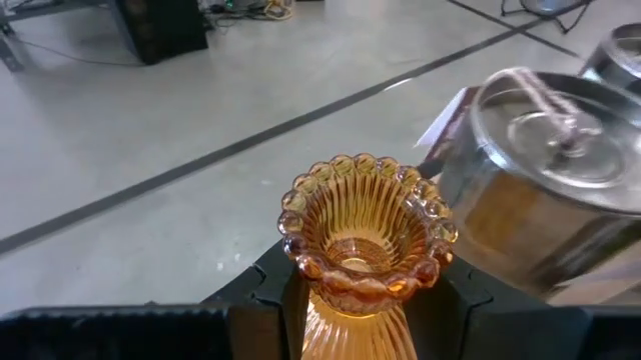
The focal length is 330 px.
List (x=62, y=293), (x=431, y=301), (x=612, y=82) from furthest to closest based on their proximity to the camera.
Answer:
1. (x=62, y=293)
2. (x=612, y=82)
3. (x=431, y=301)

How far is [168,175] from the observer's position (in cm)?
146.1

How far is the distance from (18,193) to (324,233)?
1837mm

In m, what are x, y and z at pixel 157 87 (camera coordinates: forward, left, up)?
(1.892, 0.972, 0.563)

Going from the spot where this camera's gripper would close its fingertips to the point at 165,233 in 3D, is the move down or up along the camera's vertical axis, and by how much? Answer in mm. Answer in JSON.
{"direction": "down", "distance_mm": 177}

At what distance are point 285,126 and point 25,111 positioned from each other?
1407 mm

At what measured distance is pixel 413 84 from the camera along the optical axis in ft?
6.566

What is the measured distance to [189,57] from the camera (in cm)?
211.9

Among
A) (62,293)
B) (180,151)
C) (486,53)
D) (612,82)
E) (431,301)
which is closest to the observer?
(431,301)

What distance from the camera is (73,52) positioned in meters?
2.071

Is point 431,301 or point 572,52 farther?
point 572,52

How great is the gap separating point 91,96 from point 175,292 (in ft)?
4.531

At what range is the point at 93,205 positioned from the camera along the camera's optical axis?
133.8 centimetres

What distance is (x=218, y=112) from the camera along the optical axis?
1.772 meters

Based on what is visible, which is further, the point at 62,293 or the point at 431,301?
the point at 62,293

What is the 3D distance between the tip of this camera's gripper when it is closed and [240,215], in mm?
1268

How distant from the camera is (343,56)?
2196 millimetres

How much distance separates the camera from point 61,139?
1601 millimetres

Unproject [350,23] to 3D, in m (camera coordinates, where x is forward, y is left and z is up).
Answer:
(2.516, -0.209, 1.247)

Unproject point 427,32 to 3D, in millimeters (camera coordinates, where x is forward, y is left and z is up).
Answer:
(2470, -796, 1157)

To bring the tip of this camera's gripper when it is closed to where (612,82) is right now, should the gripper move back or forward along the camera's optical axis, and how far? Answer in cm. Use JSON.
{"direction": "forward", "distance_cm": 5.0}

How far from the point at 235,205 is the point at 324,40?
153.1cm

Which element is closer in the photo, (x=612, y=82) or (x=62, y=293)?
(x=612, y=82)

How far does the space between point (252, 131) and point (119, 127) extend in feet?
2.267

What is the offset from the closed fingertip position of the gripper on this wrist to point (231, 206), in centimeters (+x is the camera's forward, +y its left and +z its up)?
(124.4, 39.1, -7.8)

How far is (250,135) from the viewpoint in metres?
1.658

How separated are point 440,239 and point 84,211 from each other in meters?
1.603
